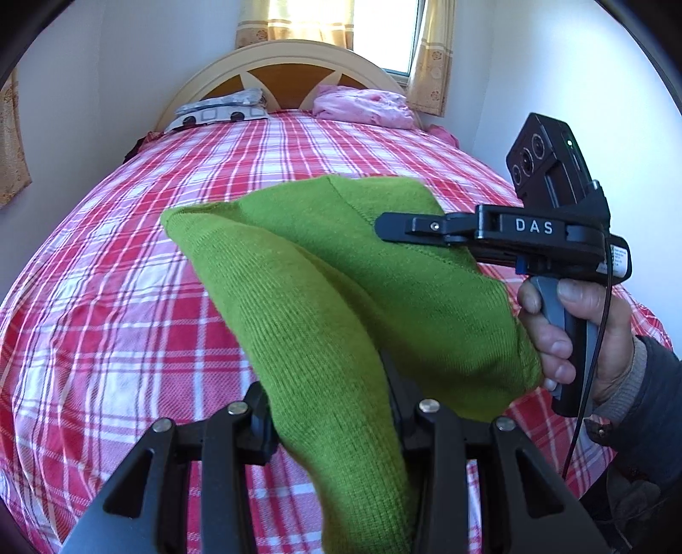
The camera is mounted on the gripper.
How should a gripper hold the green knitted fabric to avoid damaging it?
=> Grip gently, without stretching the knit.
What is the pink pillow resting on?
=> The pink pillow is resting on the bed, near the headboard.
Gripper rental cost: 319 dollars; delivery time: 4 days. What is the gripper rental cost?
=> The gripper rental cost is 319 dollars.
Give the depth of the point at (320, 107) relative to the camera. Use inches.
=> 46.9 inches
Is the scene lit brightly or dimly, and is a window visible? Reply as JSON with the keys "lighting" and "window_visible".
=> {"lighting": "bright", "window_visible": true}
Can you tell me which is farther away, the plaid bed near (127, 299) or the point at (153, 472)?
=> the plaid bed near (127, 299)
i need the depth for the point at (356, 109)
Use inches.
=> 45.6 inches
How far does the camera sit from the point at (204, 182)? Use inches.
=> 18.4 inches
